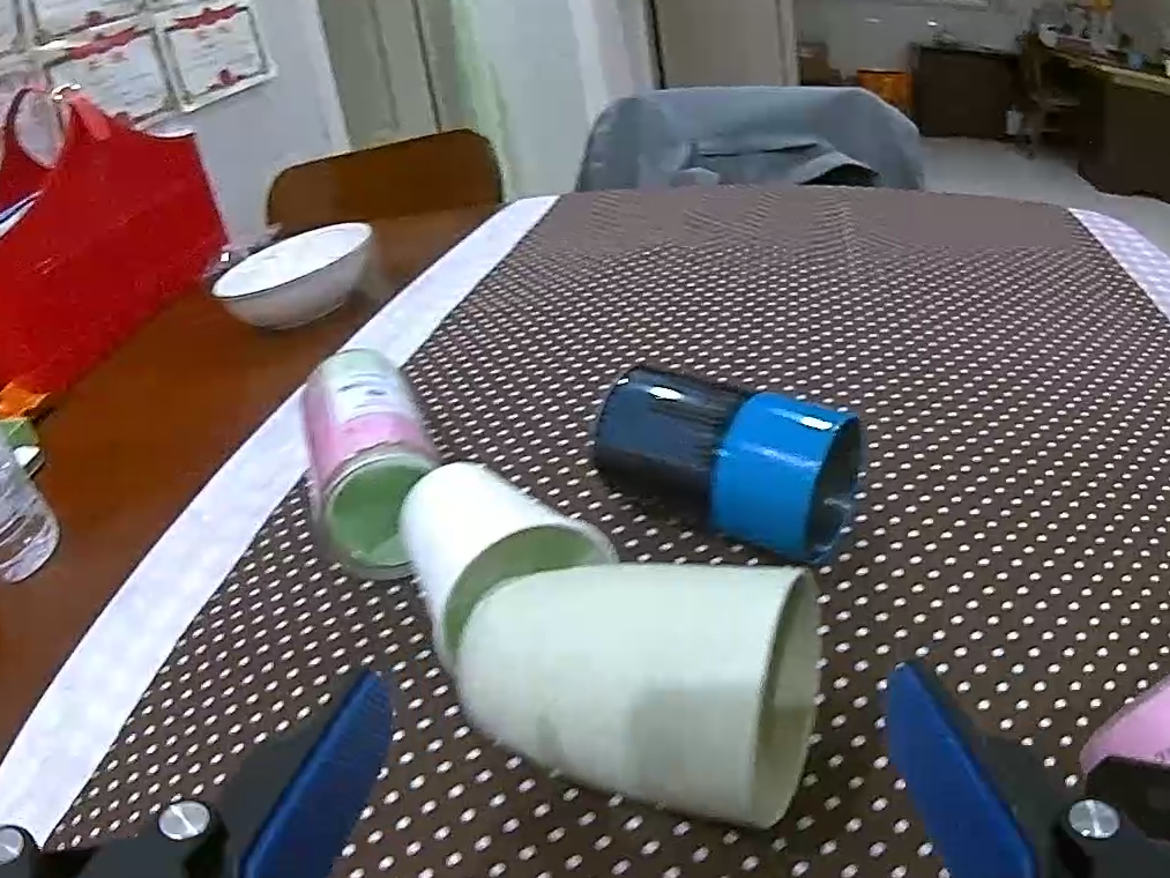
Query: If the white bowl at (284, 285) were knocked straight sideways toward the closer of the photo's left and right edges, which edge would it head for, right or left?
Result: Left
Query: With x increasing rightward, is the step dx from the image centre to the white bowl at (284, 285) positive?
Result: No
